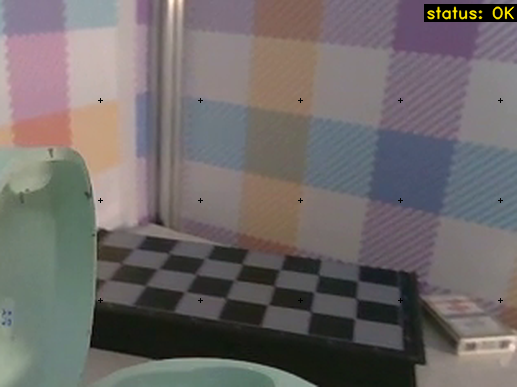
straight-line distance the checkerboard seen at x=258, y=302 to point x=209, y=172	342 mm
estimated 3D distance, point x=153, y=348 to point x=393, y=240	361 mm
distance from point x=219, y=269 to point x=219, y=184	261 mm
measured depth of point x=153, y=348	565 mm
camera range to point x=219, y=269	660 mm
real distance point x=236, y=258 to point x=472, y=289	288 mm
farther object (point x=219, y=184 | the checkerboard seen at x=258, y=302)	point x=219, y=184
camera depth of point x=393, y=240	805 mm
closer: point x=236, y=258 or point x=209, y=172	point x=236, y=258
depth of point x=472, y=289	772 mm
